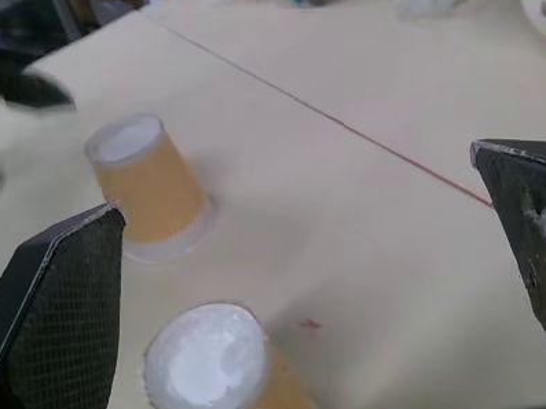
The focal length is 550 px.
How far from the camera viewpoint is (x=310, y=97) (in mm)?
445

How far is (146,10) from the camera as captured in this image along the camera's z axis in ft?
2.329

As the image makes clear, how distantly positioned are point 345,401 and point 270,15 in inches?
18.08

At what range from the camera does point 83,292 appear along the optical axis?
0.262 feet

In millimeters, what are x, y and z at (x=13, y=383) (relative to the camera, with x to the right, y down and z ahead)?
(-29, 20, 61)

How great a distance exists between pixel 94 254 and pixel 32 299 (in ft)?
0.067

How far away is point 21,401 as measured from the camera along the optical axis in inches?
2.43

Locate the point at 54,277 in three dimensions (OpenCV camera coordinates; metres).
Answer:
(-0.029, 0.010, 0.072)

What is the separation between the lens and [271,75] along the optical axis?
494 millimetres

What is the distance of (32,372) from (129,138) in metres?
0.275

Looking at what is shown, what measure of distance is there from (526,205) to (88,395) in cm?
7.0

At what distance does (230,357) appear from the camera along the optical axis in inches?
7.74

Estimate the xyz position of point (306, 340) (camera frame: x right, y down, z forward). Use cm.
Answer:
(1.6, 6.7, 27.5)

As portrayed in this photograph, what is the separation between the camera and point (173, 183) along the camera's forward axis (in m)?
0.341

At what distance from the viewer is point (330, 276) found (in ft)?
1.000

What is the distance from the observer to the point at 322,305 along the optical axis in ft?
0.952
